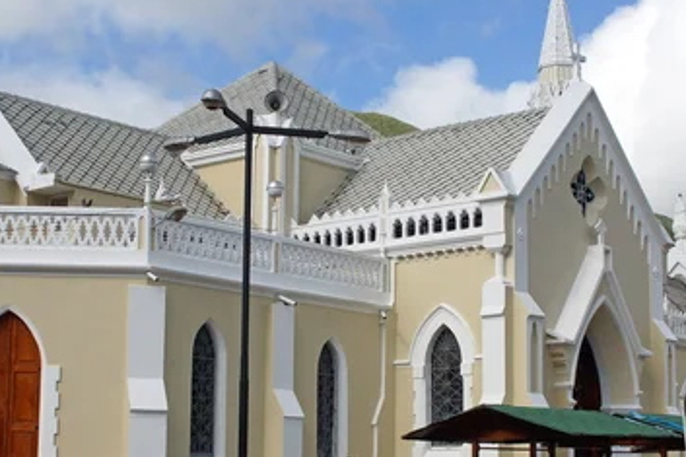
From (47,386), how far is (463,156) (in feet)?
43.3

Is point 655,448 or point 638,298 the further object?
point 638,298

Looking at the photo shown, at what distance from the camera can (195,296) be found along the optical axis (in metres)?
24.8

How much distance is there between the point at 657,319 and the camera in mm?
33591

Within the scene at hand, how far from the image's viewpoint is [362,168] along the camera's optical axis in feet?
115

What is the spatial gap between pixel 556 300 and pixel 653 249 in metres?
5.47

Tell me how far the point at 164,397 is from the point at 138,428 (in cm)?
72

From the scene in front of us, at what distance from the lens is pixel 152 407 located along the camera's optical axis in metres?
23.0

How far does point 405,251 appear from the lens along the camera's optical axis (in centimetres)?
2981

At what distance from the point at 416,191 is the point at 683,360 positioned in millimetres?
14699

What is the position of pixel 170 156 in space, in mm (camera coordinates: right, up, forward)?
(-4399, 1827, 33540)

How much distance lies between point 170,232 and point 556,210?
32.8 ft

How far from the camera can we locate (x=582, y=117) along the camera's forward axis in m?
31.4

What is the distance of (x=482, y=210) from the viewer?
28435 millimetres

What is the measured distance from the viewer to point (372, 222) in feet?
101

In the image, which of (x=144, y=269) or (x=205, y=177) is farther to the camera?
(x=205, y=177)

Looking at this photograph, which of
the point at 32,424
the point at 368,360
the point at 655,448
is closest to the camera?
the point at 655,448

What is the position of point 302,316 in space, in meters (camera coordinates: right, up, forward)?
(-0.85, -1.83, 27.23)

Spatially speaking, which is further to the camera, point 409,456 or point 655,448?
point 409,456

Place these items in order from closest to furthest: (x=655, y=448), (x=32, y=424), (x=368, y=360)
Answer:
1. (x=655, y=448)
2. (x=32, y=424)
3. (x=368, y=360)

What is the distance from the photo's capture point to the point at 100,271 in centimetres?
2372

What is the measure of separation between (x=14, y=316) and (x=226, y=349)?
4.07 m

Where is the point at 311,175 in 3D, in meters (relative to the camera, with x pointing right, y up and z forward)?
(-0.79, 1.34, 33.51)
